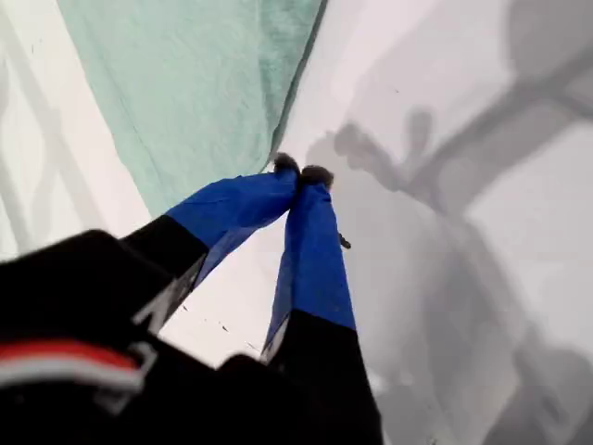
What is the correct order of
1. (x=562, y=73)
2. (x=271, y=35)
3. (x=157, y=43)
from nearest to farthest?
1. (x=562, y=73)
2. (x=271, y=35)
3. (x=157, y=43)

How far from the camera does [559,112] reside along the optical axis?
0.15m

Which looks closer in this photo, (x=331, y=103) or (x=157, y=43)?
(x=331, y=103)

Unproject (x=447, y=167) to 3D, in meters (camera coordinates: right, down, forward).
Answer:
(0.059, -0.021, 0.176)

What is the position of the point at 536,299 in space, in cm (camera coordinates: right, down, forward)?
(8.5, 2.7, 16.0)

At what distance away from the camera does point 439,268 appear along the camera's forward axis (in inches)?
7.22

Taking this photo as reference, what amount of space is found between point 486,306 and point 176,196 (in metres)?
0.21

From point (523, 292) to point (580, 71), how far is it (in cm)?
7.5

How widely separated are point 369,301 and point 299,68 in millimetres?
116

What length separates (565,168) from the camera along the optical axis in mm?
150

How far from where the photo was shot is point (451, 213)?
0.581 ft

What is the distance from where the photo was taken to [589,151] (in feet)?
0.47

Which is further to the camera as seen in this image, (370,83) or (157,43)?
(157,43)

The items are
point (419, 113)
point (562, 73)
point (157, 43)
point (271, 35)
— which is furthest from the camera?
point (157, 43)

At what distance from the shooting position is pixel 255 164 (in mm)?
249

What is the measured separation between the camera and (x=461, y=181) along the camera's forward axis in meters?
0.17

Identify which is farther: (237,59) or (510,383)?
(237,59)

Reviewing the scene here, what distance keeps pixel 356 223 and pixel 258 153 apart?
7.2 cm

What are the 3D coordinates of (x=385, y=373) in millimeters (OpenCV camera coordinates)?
(42, 69, 208)

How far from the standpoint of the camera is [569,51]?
0.14 metres

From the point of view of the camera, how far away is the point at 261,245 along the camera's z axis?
25.4cm

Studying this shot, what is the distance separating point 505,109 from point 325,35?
8.9 cm

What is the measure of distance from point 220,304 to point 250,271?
40 mm
